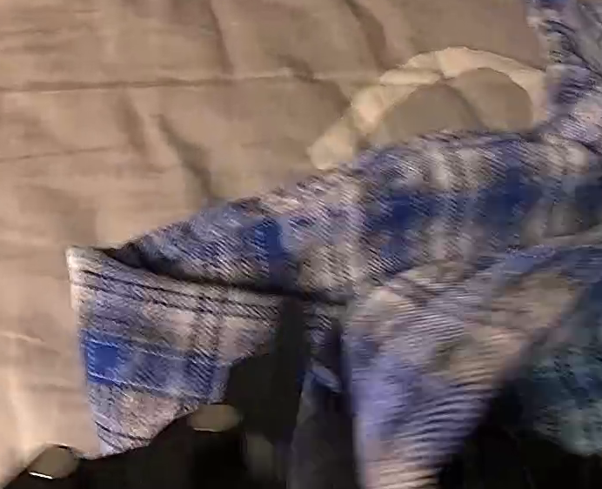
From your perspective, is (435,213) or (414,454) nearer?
(414,454)

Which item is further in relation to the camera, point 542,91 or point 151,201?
point 542,91

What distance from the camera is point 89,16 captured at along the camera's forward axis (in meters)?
0.213

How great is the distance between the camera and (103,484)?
7.6 cm

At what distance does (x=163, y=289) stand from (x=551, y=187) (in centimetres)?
13.6

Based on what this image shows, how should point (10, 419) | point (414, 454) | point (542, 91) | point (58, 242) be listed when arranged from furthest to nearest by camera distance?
point (542, 91), point (58, 242), point (10, 419), point (414, 454)

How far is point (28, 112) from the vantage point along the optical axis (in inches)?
7.57

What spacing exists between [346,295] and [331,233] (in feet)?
0.067

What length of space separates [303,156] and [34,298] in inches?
4.30

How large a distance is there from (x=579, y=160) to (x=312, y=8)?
13.6cm

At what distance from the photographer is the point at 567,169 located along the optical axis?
17.8 cm

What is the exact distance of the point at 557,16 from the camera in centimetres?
21.7

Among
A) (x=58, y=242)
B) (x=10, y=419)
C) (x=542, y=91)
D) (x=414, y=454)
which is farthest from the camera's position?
(x=542, y=91)

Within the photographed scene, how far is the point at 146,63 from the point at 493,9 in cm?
16.9

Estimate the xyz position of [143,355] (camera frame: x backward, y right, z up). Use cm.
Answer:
(-14.4, -4.4, -3.2)

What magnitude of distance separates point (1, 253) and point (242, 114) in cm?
10.6

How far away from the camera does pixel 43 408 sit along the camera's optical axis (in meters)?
0.154

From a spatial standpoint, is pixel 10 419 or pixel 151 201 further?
pixel 151 201

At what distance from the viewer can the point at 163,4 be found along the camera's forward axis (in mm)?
220

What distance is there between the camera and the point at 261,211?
0.171m

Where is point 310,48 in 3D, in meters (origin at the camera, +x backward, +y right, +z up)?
(-0.219, 0.003, 0.084)

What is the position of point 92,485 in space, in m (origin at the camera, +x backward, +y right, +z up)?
(-0.075, -0.033, -0.039)

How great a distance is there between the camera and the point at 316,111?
0.672 feet
